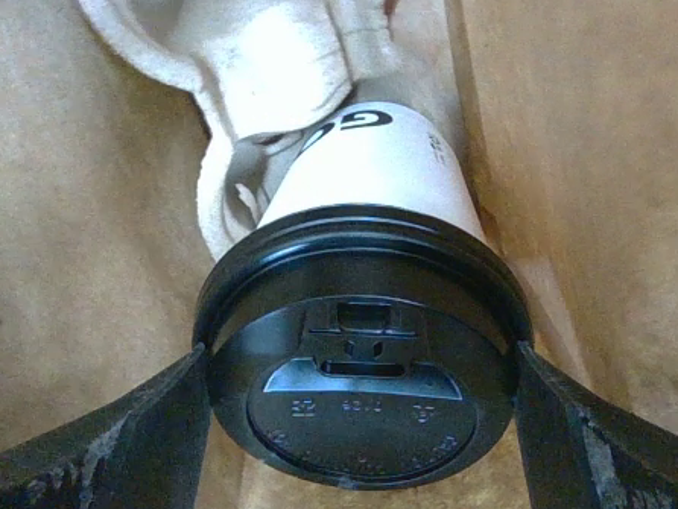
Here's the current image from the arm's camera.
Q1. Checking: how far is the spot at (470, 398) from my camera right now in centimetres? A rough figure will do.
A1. 14

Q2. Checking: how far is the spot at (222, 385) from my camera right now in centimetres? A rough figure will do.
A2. 14

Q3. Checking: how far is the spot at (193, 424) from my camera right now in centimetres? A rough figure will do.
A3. 13

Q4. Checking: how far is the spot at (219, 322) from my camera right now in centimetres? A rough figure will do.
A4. 14

